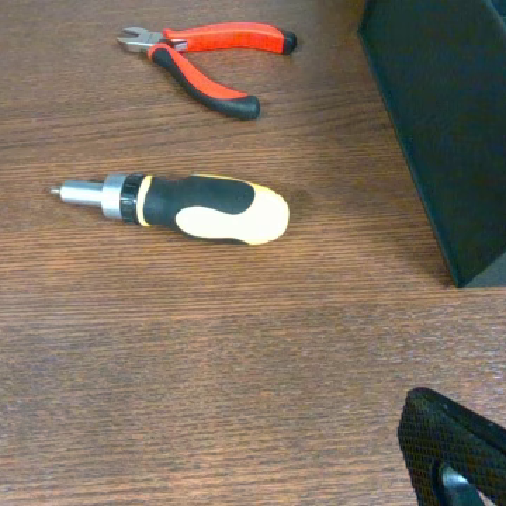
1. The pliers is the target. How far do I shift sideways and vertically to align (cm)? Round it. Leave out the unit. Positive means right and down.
[2, -7]
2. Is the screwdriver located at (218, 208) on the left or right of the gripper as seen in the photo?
right
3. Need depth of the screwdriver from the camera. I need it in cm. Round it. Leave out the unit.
20
